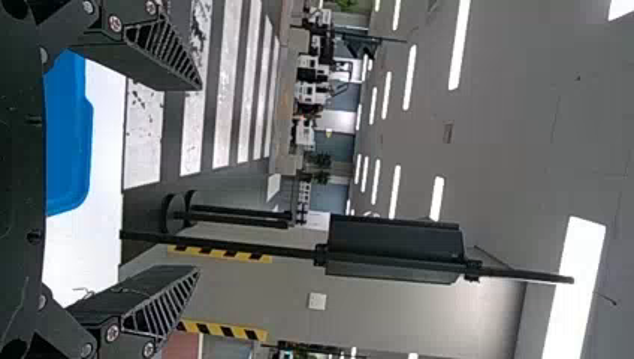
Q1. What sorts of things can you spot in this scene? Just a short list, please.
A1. Gripper fingers, blue object, white surface, black stand, striped floor, ceiling lights, plants

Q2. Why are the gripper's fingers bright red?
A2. The gripper's fingers are actually black, not red.

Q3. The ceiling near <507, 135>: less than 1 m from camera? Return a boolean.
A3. false

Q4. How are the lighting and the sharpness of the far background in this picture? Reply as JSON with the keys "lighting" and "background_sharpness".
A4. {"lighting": "bright indoor lighting", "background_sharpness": "somewhat blurry"}

